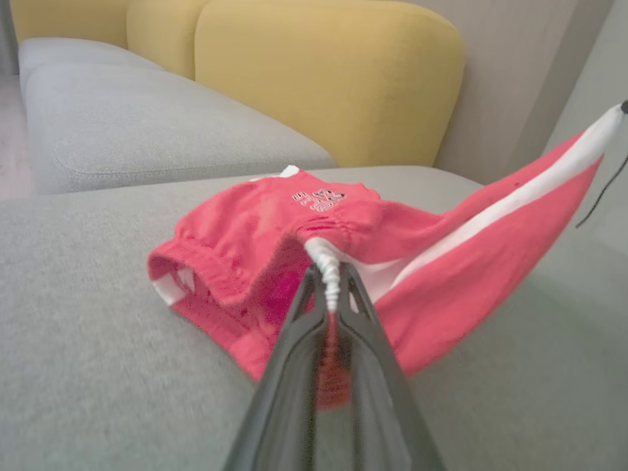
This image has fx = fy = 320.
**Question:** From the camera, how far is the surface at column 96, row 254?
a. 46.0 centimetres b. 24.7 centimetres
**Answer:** b.

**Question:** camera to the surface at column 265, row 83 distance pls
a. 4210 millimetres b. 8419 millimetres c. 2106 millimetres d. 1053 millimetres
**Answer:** d.

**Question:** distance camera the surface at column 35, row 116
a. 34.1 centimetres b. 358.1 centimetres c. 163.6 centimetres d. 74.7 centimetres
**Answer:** d.

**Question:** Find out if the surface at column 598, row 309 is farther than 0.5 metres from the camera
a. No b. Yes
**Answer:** a.

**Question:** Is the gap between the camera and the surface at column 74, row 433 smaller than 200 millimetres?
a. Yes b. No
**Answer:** a.

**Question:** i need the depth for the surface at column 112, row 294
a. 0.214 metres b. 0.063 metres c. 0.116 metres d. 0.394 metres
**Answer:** a.

